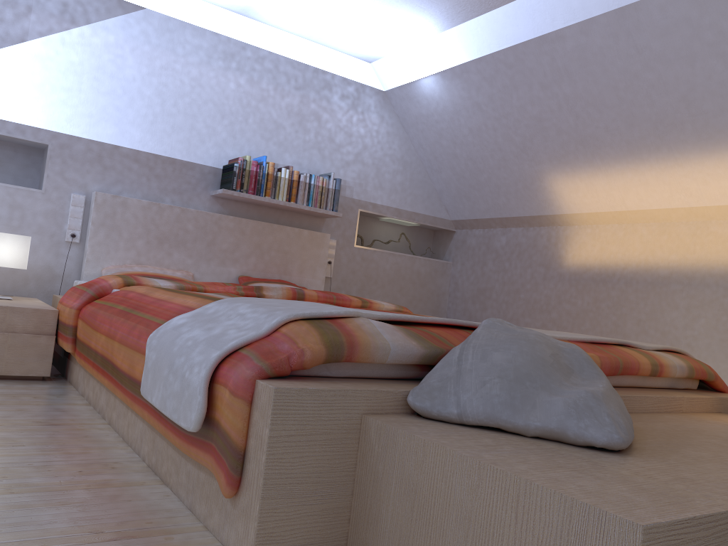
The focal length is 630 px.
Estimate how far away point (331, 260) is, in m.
4.764
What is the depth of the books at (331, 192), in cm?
462.2
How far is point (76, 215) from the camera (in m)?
3.772
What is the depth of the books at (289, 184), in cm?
445.0
